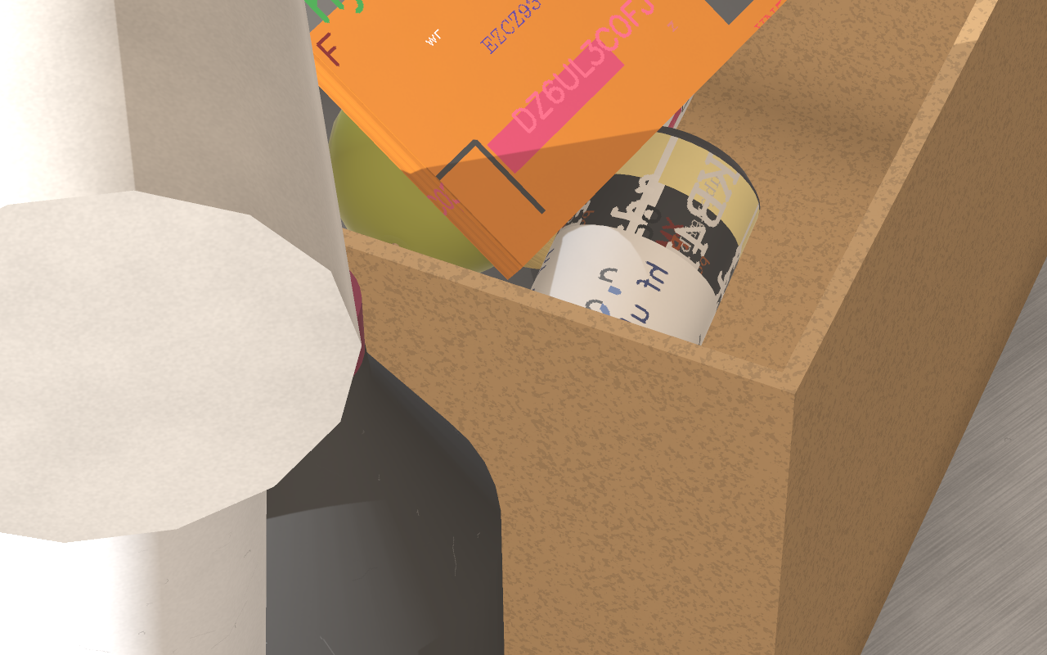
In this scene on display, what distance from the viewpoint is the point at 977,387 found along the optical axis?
109.9cm

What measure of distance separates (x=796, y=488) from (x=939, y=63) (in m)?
0.318

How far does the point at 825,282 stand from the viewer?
1.143 m

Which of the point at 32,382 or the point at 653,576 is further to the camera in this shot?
the point at 653,576

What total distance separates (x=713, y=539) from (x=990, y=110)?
0.535 ft

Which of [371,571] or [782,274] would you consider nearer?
[371,571]

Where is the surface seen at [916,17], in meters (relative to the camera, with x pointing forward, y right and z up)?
(1.137, 0.132, 0.104)

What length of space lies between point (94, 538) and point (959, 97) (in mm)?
428

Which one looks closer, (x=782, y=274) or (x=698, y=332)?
(x=698, y=332)

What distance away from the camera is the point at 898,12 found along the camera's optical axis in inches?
44.83

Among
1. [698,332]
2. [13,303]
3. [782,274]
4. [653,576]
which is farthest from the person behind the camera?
[782,274]

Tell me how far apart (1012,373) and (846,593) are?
0.162 metres

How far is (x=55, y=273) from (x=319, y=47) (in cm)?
45.0

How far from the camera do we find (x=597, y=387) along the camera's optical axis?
859 millimetres

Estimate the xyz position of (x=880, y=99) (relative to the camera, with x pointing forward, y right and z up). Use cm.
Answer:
(117.2, 12.4, 7.9)

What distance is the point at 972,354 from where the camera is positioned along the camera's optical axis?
106.9cm

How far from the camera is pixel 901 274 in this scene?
91.2cm

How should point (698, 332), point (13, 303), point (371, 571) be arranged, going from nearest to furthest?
point (13, 303)
point (371, 571)
point (698, 332)

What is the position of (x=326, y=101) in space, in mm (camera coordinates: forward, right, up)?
(1199, -70, 80)

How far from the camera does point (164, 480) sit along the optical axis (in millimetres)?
530

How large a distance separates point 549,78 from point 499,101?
1.7 centimetres

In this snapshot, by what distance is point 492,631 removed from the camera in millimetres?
794

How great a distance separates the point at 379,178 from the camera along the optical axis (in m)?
0.991
